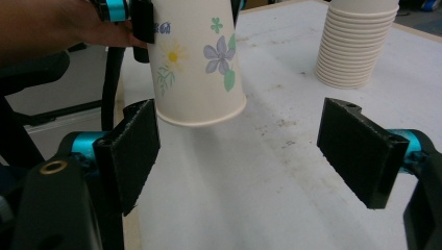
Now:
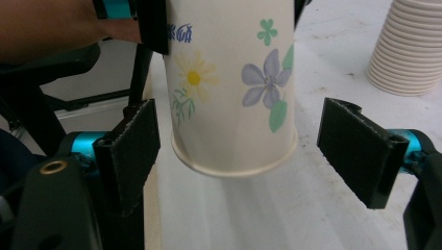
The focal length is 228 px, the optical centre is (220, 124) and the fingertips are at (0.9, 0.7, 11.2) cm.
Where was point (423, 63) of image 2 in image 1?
[355, 60]
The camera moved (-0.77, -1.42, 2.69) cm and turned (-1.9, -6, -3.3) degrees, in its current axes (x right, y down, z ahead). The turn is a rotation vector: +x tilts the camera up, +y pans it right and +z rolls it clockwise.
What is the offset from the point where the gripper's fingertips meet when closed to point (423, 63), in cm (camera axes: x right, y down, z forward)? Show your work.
Same point in image 1: (355, 60)
Lens distortion: small
Corrected for the turn = (355, 60) rotated by (1.9, 6, 3.3) degrees = (395, 56)
Disparity in x = 395 - 423 = -28 px
Pixels from centre = 395 - 220 = 175 px
Depth = (focal length * move right - pixels from centre * move ahead) / disparity = (228 * (-0.77) - 175 * 2.69) / (-28) = (-175.56 - 470.75) / (-28) = -646.31 / (-28) = 23.1 cm
Right of the camera ~ 20.8 cm
Down from the camera ~ -6.3 cm
Offset = (right, down, depth) - fingertips = (20.8, -6.3, 23.1) - (0.9, 0.7, 11.2) = (19.9, -7.0, 11.9) cm
Between the fingers? no
